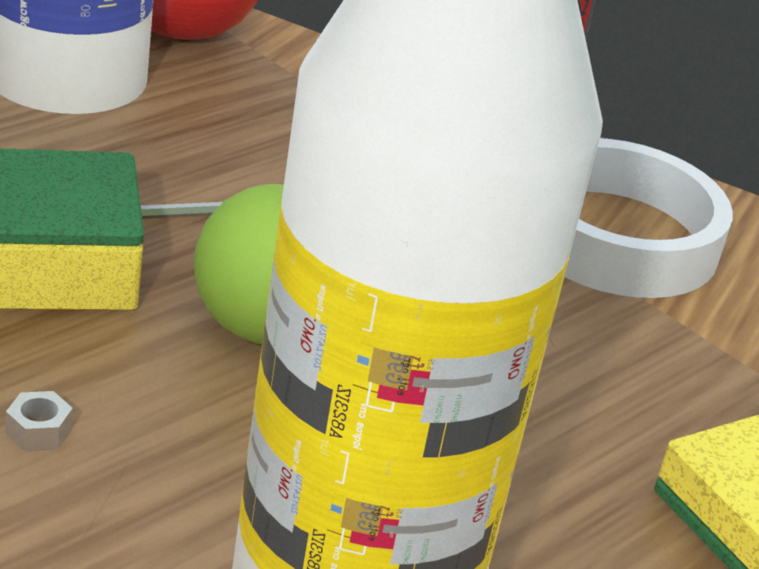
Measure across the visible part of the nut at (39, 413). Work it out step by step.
Physical span ~ 2.1 cm
Endpoints: (39, 392), (39, 450)
Span in the image = 450 - 392 = 58 px
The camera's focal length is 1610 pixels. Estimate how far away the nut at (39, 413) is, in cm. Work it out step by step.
Depth = focal length * physical span / span in the image = 1610 * 2.1 / 58 = 58.3 cm
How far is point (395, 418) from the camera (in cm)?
40.6
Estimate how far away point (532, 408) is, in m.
0.603
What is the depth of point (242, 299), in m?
0.579
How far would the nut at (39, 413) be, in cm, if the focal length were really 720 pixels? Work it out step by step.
Depth = focal length * physical span / span in the image = 720 * 2.1 / 58 = 26.1 cm
